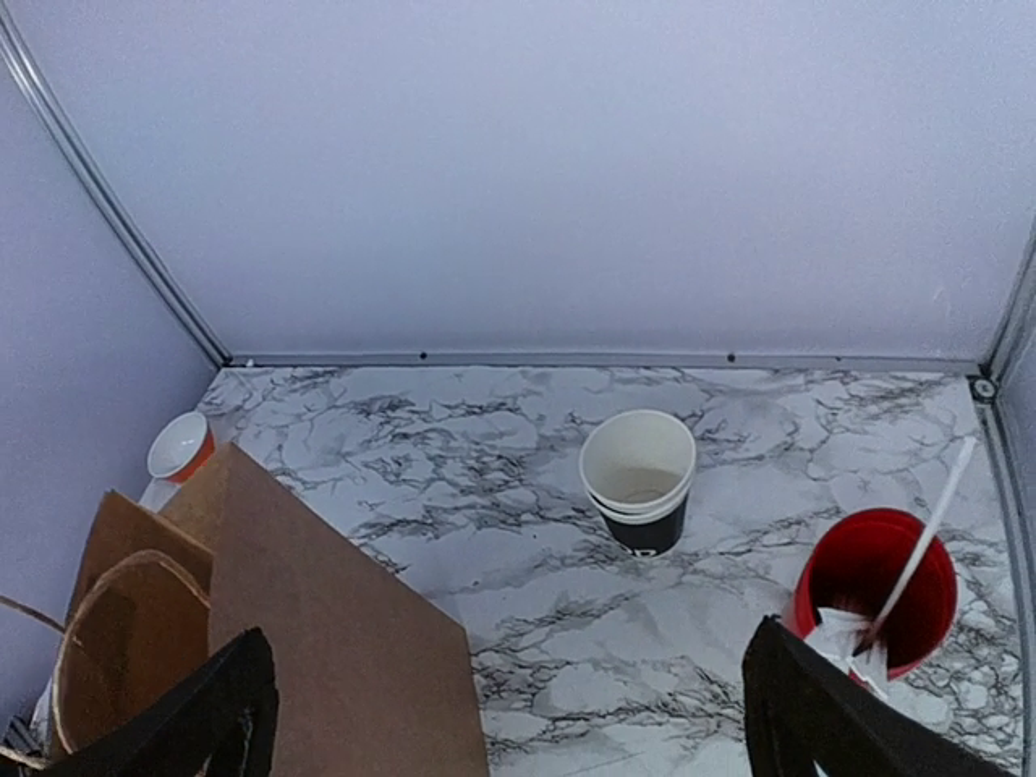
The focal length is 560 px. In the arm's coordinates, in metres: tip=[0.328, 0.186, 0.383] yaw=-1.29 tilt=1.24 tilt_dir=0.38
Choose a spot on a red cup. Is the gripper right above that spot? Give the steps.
Red cup: at (858, 559)
Spot straight below the gripper: (641, 776)
Offset right in the image ≈ 0.178 m
Offset up in the image ≈ 0.110 m
Image right, in the arm's axes = (cos(yaw), sin(yaw)) = (cos(-1.29), sin(-1.29)) = (0.277, -0.961)
Image up, in the arm's axes = (-sin(yaw), cos(yaw)) = (0.961, 0.277)
Move = offset right * image right + offset up * image up = 0.178 * (0.277, -0.961) + 0.110 * (0.961, 0.277) = (0.155, -0.141) m
Goal = tip + move = (0.328, 0.186) + (0.155, -0.141) = (0.483, 0.045) m
Distance to move = sqrt(0.155^2 + (-0.141)^2) = 0.210 m
Lined up (within 0.02 m)? 0.210 >= 0.02, so no
